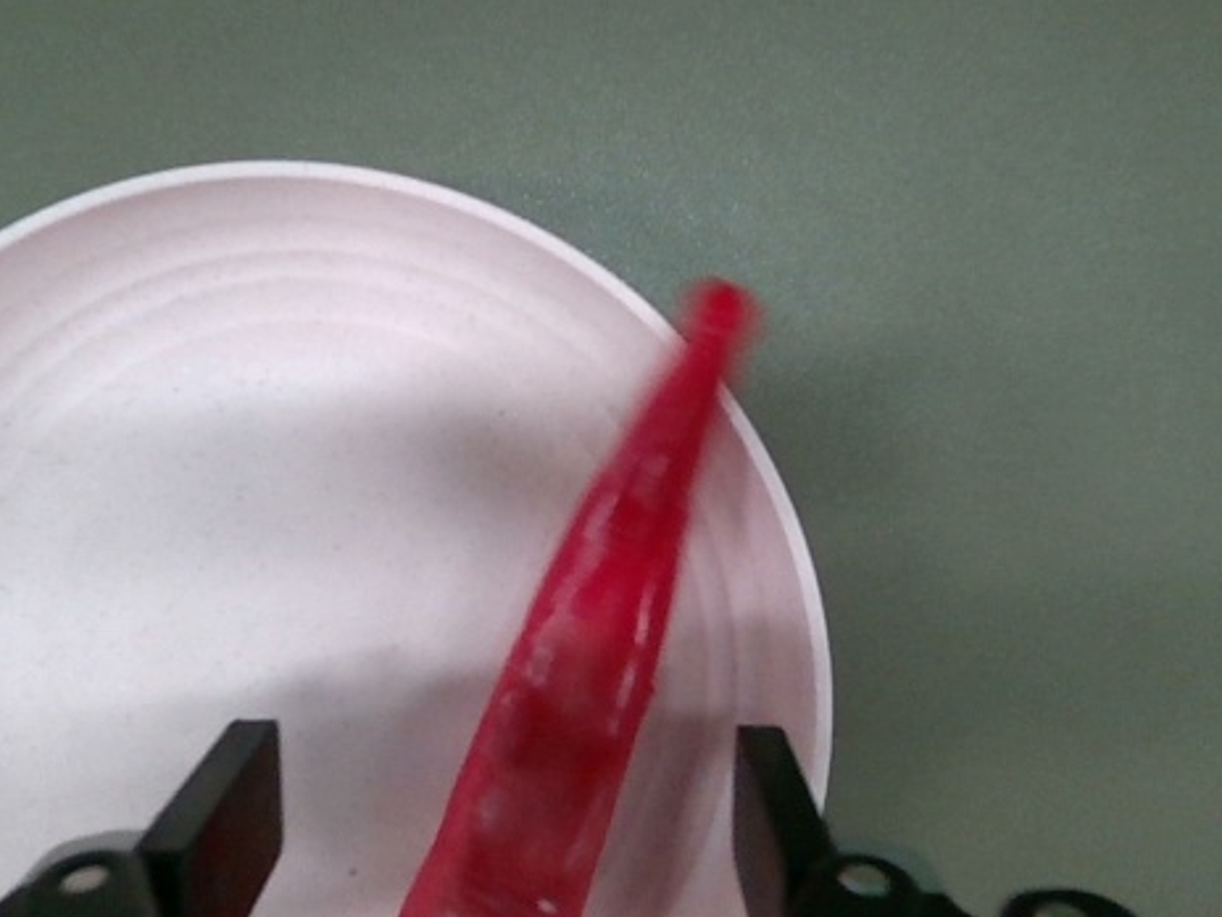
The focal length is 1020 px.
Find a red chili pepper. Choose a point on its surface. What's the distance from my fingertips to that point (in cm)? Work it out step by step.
Where the fingertips would meet: at (507, 763), depth ~ 16.4 cm
Red chili pepper: at (496, 899), depth ~ 18.4 cm
Forward = object depth - fingertip depth = 18.4 - 16.4 = 2.0 cm
Right of the fingertips ~ -0.3 cm
Down from the fingertips ~ 3.3 cm
Straight-line distance = sqrt(forward**2 + right**2 + down**2) = sqrt(2.0**2 + (-0.3)**2 + 3.3**2) = 3.9 cm
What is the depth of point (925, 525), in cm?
21.0
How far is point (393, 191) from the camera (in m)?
0.184
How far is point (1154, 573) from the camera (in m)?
0.211
